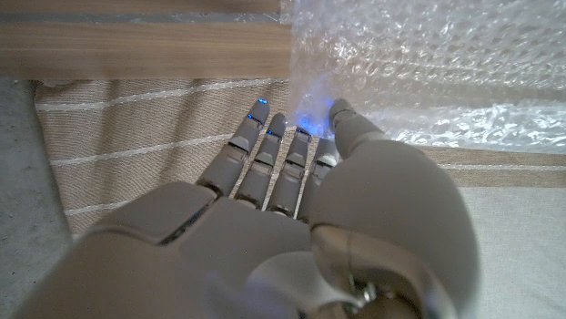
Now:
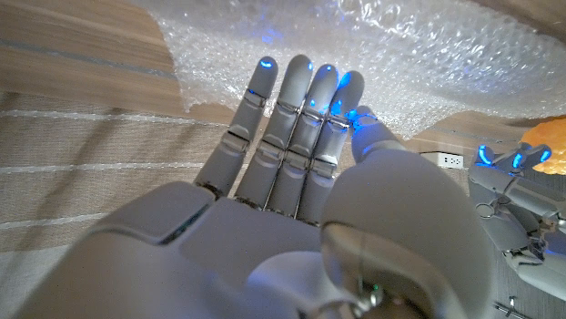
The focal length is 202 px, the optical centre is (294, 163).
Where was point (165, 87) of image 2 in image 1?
[249, 39]
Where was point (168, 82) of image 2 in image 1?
[256, 30]
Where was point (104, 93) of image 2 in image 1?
[185, 63]
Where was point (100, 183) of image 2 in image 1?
[197, 157]
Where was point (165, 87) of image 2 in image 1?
[249, 40]
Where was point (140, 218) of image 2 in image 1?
on the gripper
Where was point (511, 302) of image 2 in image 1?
out of view
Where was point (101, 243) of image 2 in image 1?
on the gripper
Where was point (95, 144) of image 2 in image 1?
[185, 120]
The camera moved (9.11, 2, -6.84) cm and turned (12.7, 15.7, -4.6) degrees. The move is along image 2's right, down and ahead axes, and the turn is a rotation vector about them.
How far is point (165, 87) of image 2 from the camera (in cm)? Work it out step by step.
Match in image 1: (249, 40)
Lens distortion: small, but non-square pixels can throw off triangulation
Depth ≈ 32.5 cm
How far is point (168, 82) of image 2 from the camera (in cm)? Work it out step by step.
Match in image 1: (256, 30)
Lens distortion: small, but non-square pixels can throw off triangulation
Depth ≈ 30.6 cm
